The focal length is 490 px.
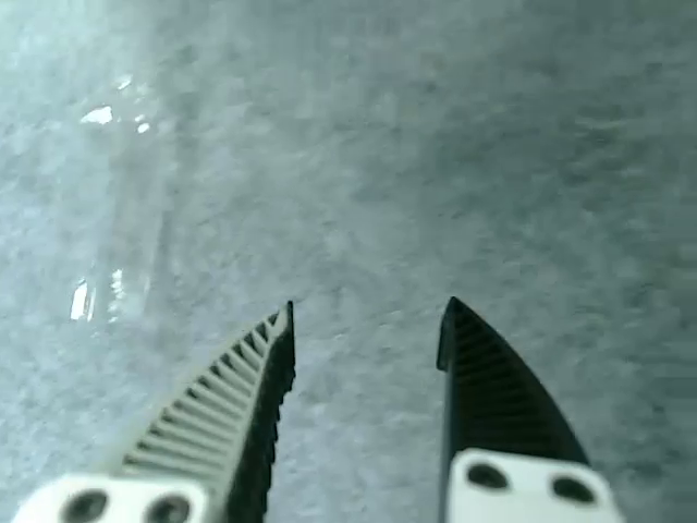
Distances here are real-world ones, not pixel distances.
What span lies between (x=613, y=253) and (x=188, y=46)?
0.247 m

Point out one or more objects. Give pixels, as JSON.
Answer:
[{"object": "clear bottle", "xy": [122, 218]}]

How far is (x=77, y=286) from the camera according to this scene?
299 millimetres

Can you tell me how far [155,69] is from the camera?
27.3 centimetres

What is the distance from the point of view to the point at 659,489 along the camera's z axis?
0.820 feet

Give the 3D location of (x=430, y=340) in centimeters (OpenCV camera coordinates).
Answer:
(4.4, 4.0, 26.3)

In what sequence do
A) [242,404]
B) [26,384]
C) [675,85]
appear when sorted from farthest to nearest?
[26,384] → [675,85] → [242,404]

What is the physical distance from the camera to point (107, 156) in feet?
0.938

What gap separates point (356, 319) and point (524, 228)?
0.328 ft

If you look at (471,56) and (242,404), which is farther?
(471,56)

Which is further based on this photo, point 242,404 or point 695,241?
point 695,241

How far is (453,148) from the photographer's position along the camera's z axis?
248 mm

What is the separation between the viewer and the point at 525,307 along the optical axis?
254 mm

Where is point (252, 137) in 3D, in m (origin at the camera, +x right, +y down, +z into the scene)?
(-0.052, -0.069, 0.264)

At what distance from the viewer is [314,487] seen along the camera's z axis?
0.942 ft

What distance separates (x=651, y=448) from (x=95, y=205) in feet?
1.088

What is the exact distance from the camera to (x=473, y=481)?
0.251 ft

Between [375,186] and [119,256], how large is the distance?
158 millimetres
